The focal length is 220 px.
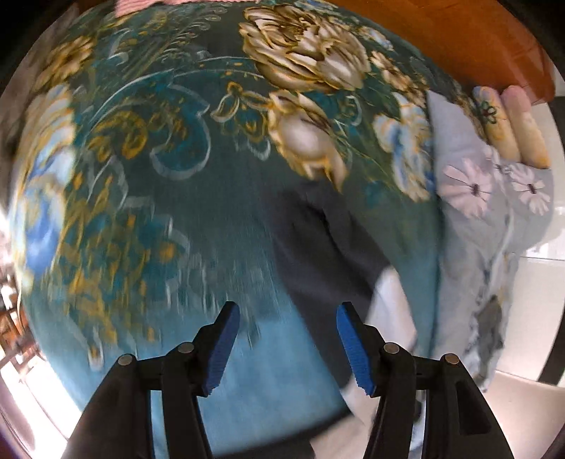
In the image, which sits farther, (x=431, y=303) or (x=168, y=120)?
(x=431, y=303)

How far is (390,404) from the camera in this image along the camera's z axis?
0.151 ft

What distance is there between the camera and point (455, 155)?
0.982ft

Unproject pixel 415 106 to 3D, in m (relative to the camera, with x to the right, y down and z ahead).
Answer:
(0.258, -0.272, 0.299)

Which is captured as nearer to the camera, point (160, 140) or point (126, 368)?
point (126, 368)

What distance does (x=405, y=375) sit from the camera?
5.7 centimetres

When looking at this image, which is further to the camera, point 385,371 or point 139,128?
point 139,128

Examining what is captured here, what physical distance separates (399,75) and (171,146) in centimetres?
42.9

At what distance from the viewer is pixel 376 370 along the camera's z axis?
0.07 meters

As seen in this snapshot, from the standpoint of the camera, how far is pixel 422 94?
1.035 feet

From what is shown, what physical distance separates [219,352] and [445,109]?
575mm

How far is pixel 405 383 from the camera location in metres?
0.05

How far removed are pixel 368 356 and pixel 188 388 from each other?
0.215 ft

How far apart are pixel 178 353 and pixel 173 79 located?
0.23 m

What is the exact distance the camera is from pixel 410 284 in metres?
0.28

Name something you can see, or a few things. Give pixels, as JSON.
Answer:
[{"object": "pale flowered bedding", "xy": [473, 198]}, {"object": "teal floral bedspread", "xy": [159, 184]}]

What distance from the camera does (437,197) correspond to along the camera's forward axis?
1.045 feet

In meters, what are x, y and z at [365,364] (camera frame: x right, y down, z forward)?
(0.031, 0.046, 0.070)
